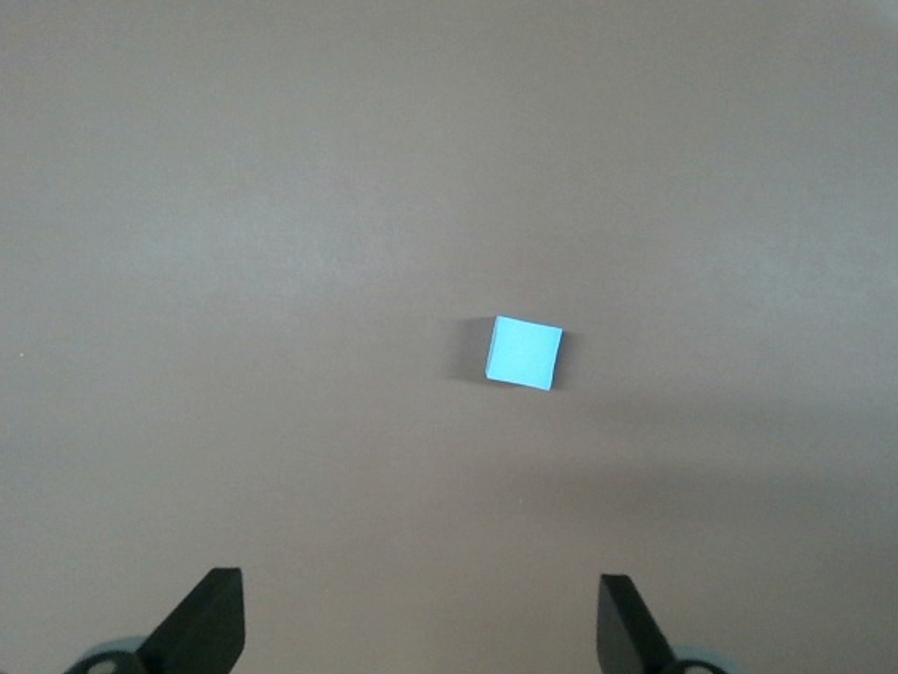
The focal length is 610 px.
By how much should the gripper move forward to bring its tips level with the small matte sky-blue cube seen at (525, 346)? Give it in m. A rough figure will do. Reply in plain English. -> Depth-wise, along the approach, the small matte sky-blue cube seen at (525, 346) lies in front of the fingers by 0.41 m.
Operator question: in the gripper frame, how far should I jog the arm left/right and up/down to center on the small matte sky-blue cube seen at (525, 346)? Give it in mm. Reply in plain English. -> The sideways and vertical offset from the gripper's axis to the small matte sky-blue cube seen at (525, 346) is 72 mm right and 58 mm up.
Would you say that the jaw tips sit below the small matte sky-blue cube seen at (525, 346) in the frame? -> Yes.
